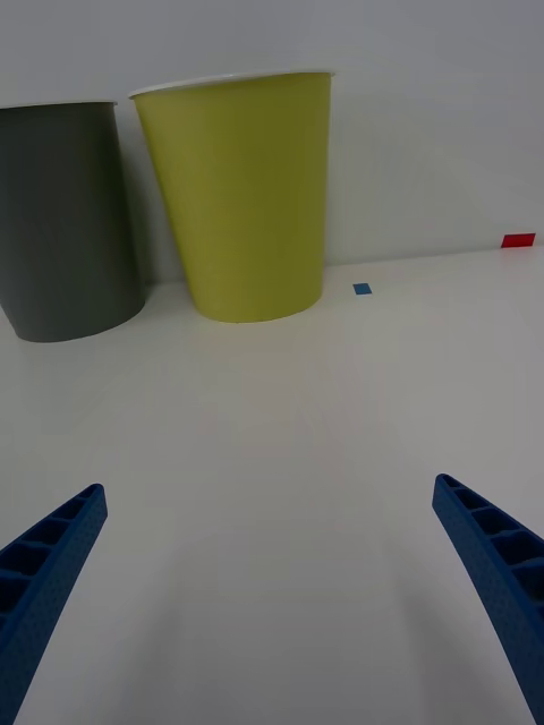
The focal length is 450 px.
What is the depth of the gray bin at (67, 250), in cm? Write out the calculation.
Physical span ≈ 23.2 cm
Edges: (59, 105), (74, 337)
Span in the image = √((74 − 59)² + (337 − 105)²) = 232 px
Depth = focal length × physical span / span in the image = 450 × 23.2 / 232 = 45.0 cm
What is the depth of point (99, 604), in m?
0.213
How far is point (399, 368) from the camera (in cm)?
37.7
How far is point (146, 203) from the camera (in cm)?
59.4
